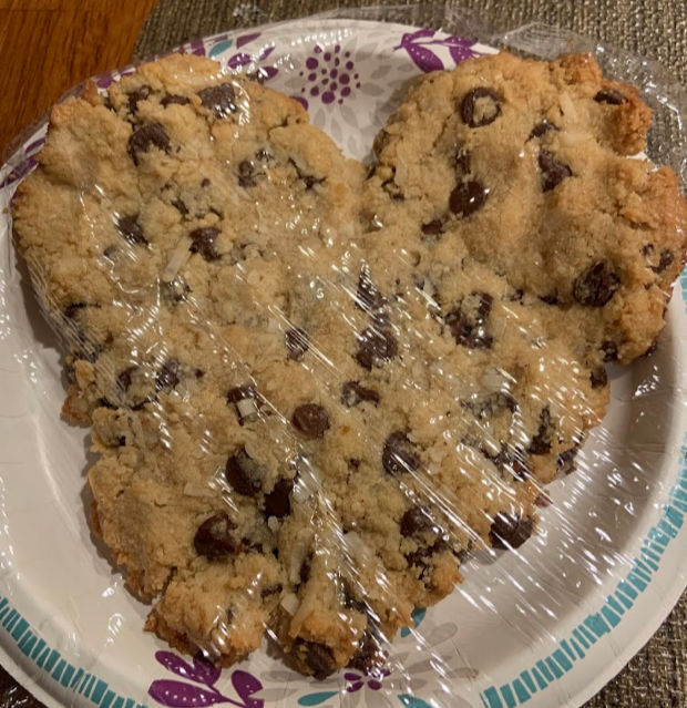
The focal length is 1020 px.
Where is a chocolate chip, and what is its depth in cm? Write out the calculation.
Position in the image: (471, 321)
Edge pixels: (468, 348), (475, 291)
Size in the image = √((475 − 468)² + (348 − 291)²) = 57 px
True size ≈ 1.6 cm
Depth = focal length × true size / size in the image = 1020 × 1.6 / 57 = 28.6 cm
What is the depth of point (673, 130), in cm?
32.1
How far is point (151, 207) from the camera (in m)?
0.293
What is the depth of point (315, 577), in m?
0.270
